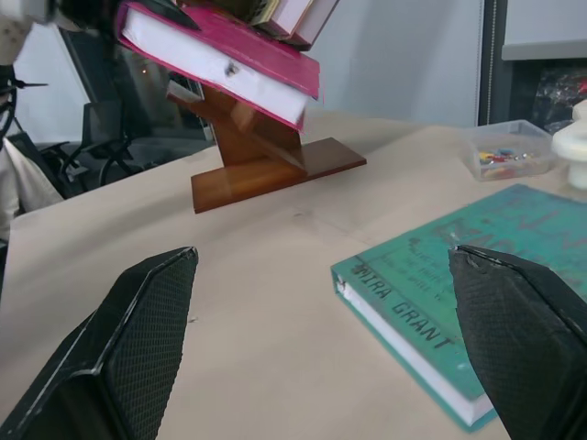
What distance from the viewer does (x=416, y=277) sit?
30.5cm

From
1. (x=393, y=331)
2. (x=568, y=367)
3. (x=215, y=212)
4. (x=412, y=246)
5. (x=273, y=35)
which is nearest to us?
(x=568, y=367)

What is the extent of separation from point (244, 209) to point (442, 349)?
0.374 metres

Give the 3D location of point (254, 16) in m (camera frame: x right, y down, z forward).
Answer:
(-0.049, -0.271, 0.475)

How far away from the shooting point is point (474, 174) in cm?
48.7

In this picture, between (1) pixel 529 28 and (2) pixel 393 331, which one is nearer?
(2) pixel 393 331

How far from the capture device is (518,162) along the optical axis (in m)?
0.465

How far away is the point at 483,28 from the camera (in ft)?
2.471

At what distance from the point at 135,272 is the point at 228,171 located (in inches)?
24.84

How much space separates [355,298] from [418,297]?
2.21 inches

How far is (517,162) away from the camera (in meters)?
0.465

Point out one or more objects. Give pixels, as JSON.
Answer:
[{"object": "small clear box", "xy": [503, 151]}, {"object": "bookshelf", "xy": [267, 165]}]

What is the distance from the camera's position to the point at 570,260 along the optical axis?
0.283m

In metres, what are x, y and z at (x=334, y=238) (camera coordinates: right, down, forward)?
(0.051, 0.023, 0.431)

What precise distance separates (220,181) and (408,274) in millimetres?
437

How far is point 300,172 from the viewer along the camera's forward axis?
0.603 metres

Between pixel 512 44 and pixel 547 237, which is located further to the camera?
pixel 512 44

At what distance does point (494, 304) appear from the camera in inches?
3.05
